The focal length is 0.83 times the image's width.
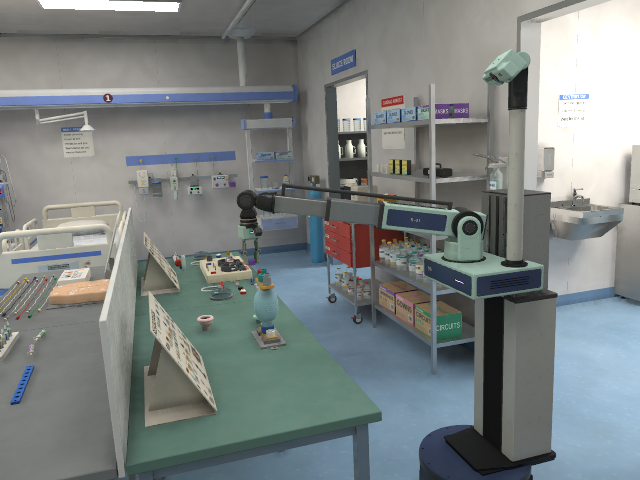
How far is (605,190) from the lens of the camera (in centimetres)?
458.4

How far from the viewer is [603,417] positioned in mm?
2830

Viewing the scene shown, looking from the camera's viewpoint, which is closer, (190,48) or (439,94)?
(439,94)

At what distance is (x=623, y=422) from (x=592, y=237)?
6.461ft

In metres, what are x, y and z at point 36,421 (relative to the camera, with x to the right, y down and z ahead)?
(-0.788, 0.504, 1.486)

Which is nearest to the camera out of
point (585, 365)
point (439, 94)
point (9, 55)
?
point (585, 365)

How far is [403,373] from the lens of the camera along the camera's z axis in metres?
3.46

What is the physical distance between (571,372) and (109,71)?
19.213 ft

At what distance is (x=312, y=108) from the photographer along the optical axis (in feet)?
21.94

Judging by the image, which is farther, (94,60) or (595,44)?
(94,60)

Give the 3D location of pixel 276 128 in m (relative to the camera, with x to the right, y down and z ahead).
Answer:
(-0.562, -1.440, 6.908)

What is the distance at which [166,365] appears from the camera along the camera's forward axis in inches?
59.05

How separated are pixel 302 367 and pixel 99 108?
5.72 m

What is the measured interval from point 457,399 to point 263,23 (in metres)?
4.79

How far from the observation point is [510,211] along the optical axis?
181.9 centimetres

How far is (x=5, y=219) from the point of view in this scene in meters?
5.99

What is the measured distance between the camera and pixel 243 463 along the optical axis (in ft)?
8.44

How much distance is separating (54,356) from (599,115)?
14.343 ft

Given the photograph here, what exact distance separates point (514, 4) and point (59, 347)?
2.86 m

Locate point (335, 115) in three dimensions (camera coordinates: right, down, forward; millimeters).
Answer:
(180, -1448, 6219)

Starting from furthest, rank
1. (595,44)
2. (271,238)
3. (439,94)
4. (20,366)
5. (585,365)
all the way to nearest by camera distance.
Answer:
(271,238), (595,44), (439,94), (585,365), (20,366)

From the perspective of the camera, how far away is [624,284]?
15.341 feet

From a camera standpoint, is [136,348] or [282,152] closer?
[136,348]
